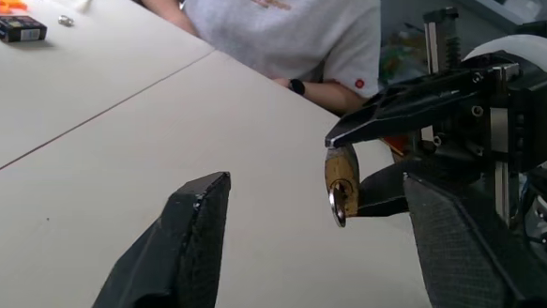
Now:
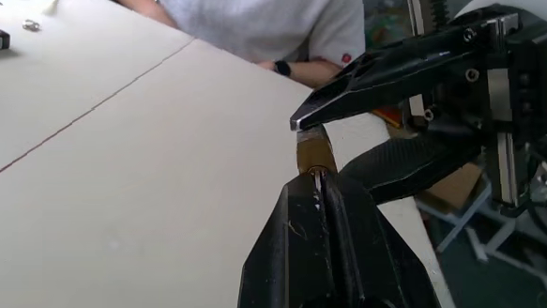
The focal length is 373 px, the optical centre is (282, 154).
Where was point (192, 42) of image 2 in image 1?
[213, 53]
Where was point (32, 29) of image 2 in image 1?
[66, 24]
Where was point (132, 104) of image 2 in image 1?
[155, 105]
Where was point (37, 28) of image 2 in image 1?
[71, 24]
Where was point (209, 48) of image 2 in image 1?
[229, 60]
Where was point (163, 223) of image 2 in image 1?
hidden
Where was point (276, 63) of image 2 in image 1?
[291, 81]
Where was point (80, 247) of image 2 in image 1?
[98, 233]
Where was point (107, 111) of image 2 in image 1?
[131, 108]
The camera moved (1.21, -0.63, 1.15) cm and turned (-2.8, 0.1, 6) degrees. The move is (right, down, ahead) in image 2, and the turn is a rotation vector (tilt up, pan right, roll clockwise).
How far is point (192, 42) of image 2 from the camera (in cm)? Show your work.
Same point in image 1: (213, 53)
Lens distortion: small
Corrected for the turn = (213, 53) rotated by (2.8, -0.1, -6) degrees = (200, 41)
Parallax in x = 200 - 192 = 8 px, too small to triangulate
Depth ≈ 64.1 cm
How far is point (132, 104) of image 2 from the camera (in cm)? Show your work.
Same point in image 1: (155, 105)
Lens distortion: small
Corrected for the turn = (155, 105) rotated by (2.8, -0.1, -6) degrees = (148, 100)
Parallax in x = 148 - 132 = 16 px
Pixels from centre = 148 - 282 = -134 px
Depth = (focal length * move right - pixels from centre * move ahead) / parallax = (373 * 1.21 - (-134) * 1.15) / 16 = (451.33 - (-154.1)) / 16 = 605.43 / 16 = 37.8 cm
